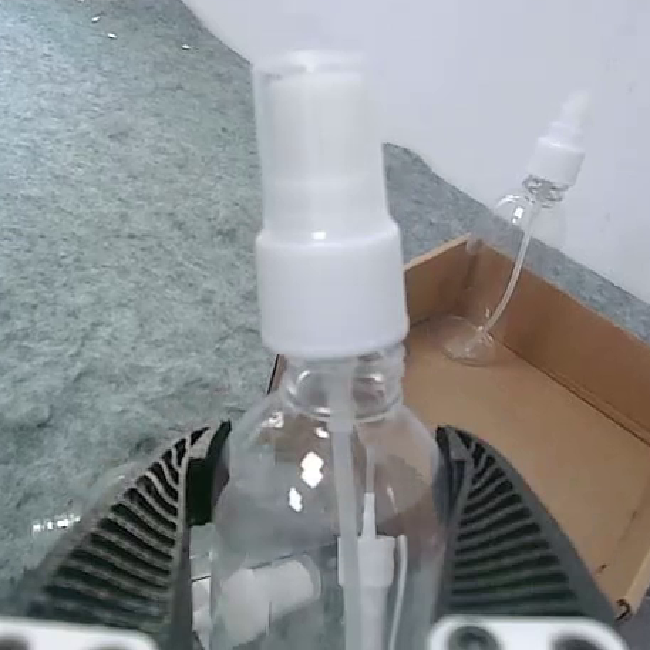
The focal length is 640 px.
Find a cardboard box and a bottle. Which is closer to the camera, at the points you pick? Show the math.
Cardboard box: pixel (610, 430), depth: about 33.6 cm
Bottle: pixel (528, 212), depth: about 30.6 cm
Depths: 30.6 < 33.6
Closer: bottle
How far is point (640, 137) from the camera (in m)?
0.430
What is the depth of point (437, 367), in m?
0.341
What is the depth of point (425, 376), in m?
0.334
